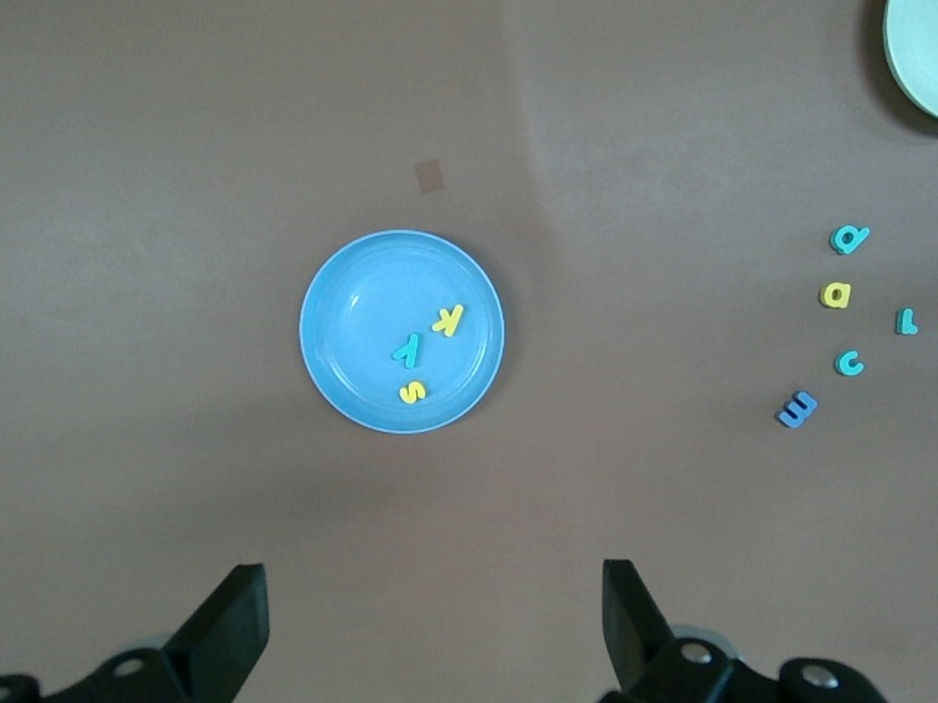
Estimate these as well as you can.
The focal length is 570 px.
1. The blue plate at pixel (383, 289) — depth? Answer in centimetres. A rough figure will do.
56
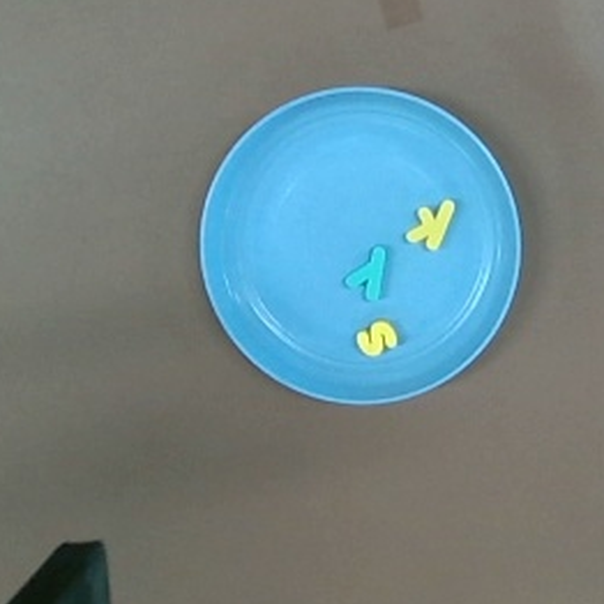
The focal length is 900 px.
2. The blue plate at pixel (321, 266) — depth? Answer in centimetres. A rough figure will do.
57
